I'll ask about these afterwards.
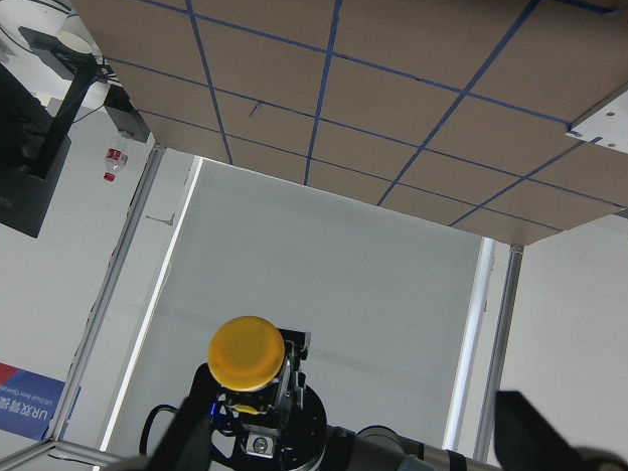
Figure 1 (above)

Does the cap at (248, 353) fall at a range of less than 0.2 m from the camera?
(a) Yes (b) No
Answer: (b)
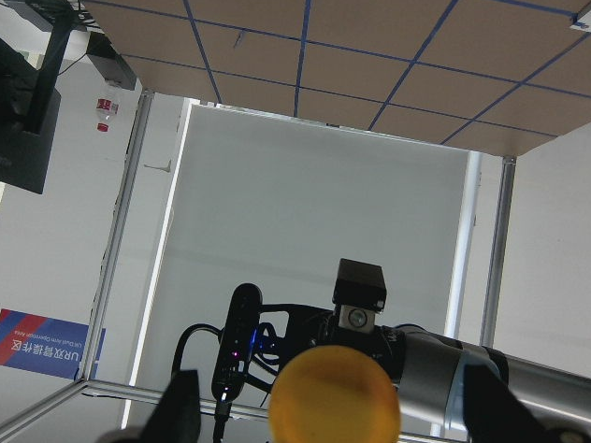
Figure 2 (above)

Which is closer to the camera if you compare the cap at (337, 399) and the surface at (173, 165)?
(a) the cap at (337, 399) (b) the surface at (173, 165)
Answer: (a)
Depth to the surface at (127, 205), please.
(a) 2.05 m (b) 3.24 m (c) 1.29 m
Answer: (c)
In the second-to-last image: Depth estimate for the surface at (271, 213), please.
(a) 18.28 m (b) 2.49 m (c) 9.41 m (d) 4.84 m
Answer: (b)
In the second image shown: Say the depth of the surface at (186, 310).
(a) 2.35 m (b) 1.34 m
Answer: (a)
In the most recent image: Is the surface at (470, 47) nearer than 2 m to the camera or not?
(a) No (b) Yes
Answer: (b)
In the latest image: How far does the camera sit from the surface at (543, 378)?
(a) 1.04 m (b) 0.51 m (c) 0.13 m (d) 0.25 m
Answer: (b)
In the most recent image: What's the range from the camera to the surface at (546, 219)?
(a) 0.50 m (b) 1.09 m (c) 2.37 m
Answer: (c)
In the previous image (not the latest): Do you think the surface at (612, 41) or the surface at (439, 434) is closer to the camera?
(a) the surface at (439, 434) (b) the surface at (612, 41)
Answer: (b)
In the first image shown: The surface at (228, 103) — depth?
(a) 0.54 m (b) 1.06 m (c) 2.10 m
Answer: (b)
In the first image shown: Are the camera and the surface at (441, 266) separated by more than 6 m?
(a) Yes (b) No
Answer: (b)
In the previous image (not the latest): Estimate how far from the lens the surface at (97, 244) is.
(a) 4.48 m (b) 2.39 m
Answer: (b)
